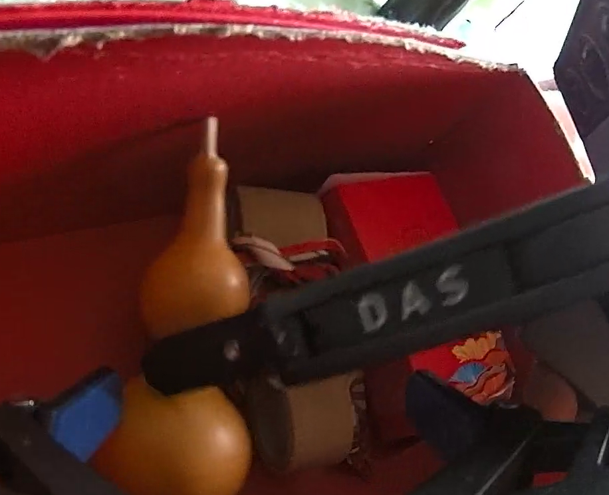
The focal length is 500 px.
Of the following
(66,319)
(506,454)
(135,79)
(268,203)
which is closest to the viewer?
(506,454)

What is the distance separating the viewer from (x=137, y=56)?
0.404 ft

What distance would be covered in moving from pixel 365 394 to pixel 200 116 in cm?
15.8

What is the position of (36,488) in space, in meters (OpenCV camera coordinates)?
(-0.043, 0.039, 0.065)

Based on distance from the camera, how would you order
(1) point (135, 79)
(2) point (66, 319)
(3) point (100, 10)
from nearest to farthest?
1. (3) point (100, 10)
2. (1) point (135, 79)
3. (2) point (66, 319)

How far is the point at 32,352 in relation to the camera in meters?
0.18

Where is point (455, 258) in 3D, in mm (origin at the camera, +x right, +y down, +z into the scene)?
(35, 2, 110)

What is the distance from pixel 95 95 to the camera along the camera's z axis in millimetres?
131

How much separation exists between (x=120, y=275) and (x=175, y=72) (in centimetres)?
10.7

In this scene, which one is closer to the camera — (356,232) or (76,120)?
(76,120)

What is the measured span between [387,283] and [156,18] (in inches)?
3.53

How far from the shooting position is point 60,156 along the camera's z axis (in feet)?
0.50

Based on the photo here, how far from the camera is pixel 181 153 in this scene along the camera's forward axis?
0.611ft

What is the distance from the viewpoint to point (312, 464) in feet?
0.68

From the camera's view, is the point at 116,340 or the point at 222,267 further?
the point at 116,340

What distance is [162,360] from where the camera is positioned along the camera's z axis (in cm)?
14.5

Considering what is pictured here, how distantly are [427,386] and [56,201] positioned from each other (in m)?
0.15

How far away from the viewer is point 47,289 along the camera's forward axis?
190 millimetres

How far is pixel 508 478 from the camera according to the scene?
0.249 feet

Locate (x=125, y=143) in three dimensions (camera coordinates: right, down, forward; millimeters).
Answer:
(-62, -37, 163)

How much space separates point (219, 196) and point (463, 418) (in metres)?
0.11

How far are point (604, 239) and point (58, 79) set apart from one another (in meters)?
0.14

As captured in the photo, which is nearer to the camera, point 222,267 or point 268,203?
point 222,267
